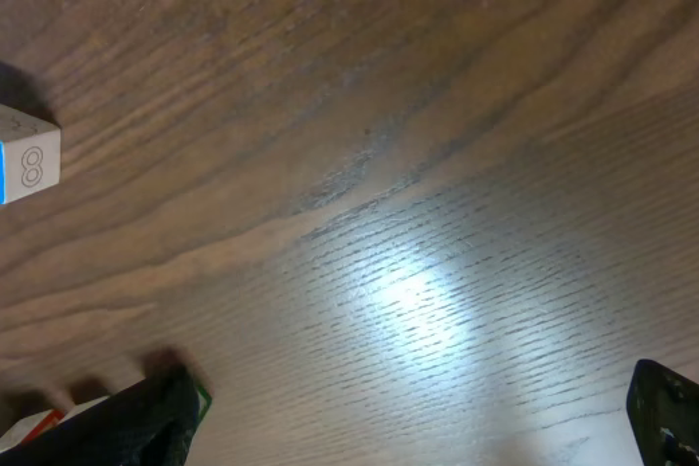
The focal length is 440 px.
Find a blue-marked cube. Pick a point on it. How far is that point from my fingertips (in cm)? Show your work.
Where the fingertips would meet: pixel (403, 399), depth ≈ 9.5 cm
Blue-marked cube: pixel (19, 138), depth ≈ 17.9 cm
Ahead = object depth - fingertip depth = 17.9 - 9.5 = 8.4 cm
Right of the fingertips ≈ -16.0 cm
Down from the fingertips ≈ -7.7 cm
Straight-line distance = √(ahead² + right² + down²) = √(8.4² + (-16.0)² + (-7.7)²) = 19.6 cm
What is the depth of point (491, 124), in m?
0.18
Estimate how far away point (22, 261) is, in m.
0.23
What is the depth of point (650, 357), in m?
0.23
